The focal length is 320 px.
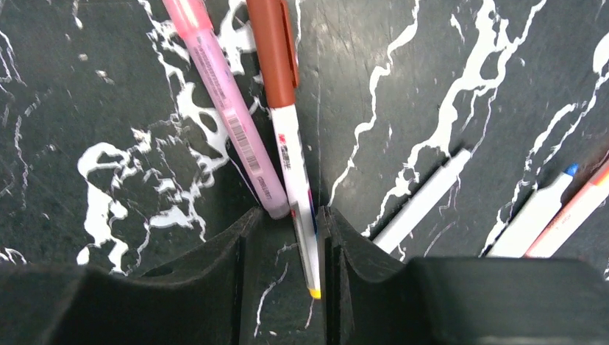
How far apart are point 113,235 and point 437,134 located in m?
0.158

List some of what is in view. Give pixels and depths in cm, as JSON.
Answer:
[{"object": "red cap", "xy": [273, 48], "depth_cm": 11.4}, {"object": "red-capped pen", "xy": [290, 143], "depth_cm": 12.9}]

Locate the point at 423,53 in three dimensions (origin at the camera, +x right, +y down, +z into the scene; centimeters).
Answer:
(4.9, -4.9, 13.1)

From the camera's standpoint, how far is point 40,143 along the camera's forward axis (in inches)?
5.10

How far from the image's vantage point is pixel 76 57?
0.391 feet

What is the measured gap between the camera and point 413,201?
15.5 cm

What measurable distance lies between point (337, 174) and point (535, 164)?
10.1 cm

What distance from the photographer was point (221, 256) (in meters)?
0.086

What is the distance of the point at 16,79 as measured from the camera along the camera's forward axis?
120 millimetres

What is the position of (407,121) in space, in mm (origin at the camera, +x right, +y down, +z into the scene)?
(46, -23, 142)

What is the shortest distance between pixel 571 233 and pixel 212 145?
0.189 meters

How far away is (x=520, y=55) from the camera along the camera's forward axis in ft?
0.445

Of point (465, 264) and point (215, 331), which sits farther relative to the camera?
point (215, 331)

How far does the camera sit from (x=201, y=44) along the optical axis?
0.372 ft

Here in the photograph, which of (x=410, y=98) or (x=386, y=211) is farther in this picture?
(x=386, y=211)

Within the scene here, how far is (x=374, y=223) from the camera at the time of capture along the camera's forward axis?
161 mm

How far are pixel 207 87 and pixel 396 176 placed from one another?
9.3cm
